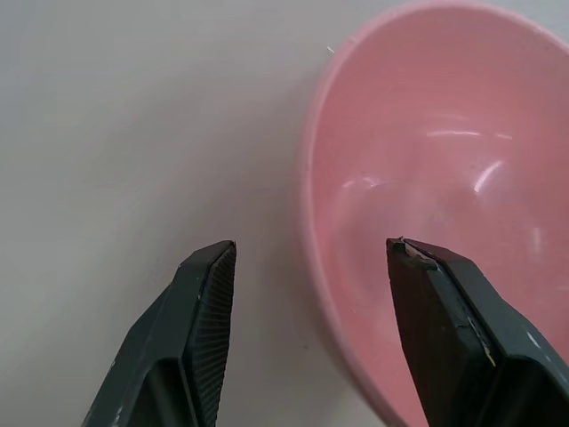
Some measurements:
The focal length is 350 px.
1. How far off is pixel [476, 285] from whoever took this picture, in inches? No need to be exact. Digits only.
3
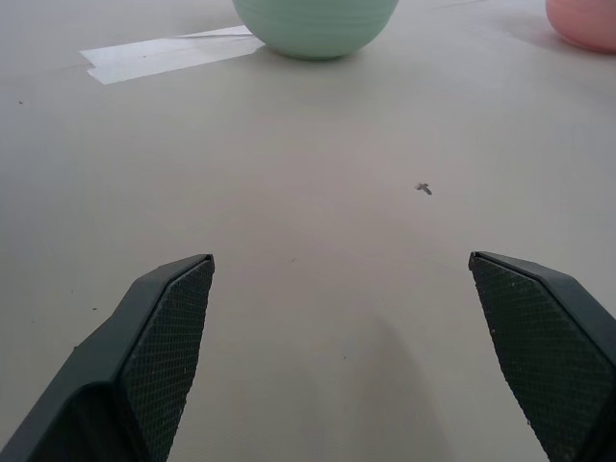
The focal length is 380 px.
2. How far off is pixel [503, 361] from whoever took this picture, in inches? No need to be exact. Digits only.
3
